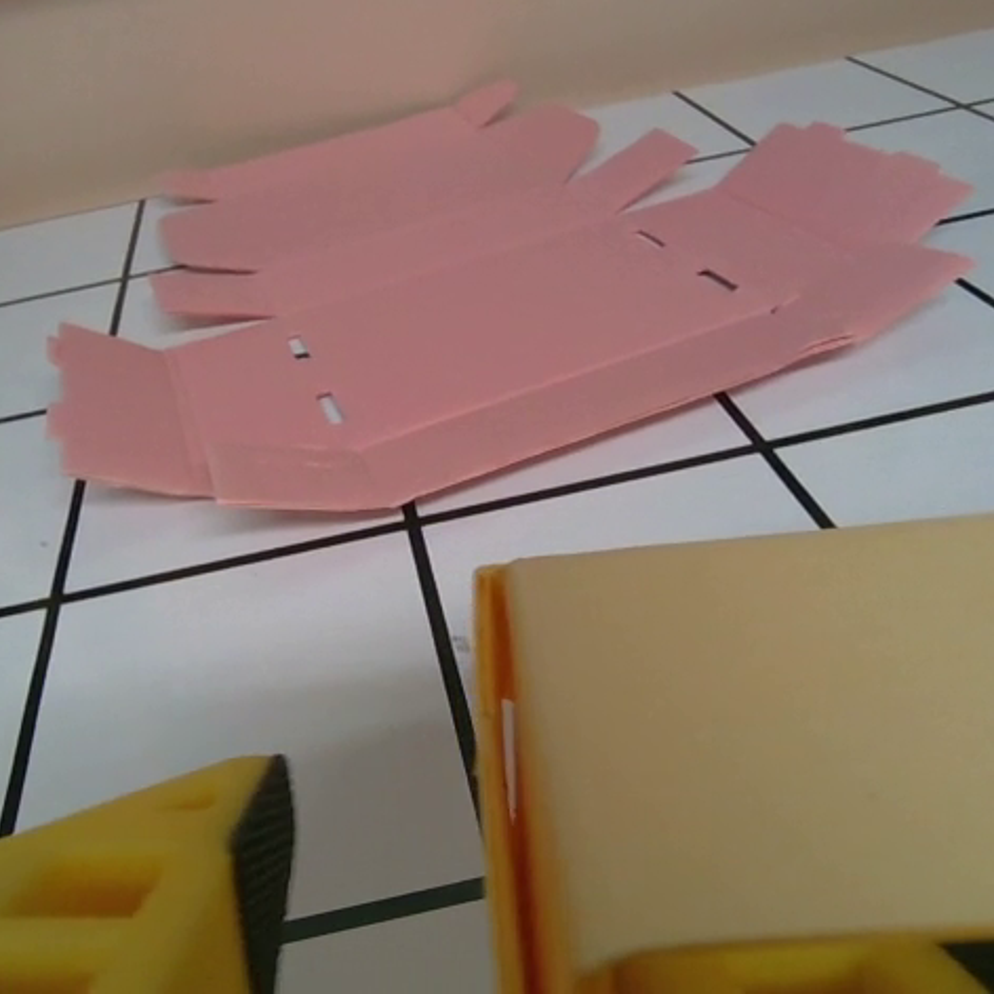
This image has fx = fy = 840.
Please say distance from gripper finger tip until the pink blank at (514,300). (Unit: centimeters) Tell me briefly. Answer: Around 24.2 cm, I'd say.
